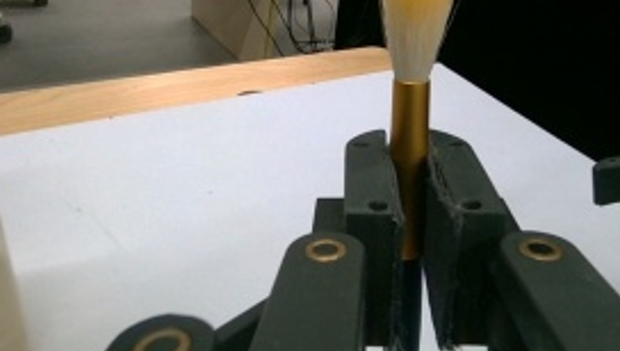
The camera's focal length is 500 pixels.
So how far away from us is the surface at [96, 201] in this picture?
33.4 centimetres
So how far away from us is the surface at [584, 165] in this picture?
46.5 centimetres
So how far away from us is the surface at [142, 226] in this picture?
32.3 centimetres
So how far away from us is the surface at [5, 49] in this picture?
161.5 centimetres
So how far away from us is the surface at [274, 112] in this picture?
45.5 centimetres
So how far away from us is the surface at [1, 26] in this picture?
161.6 centimetres
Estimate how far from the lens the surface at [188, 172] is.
37.0 centimetres
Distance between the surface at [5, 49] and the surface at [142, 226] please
160.5 centimetres
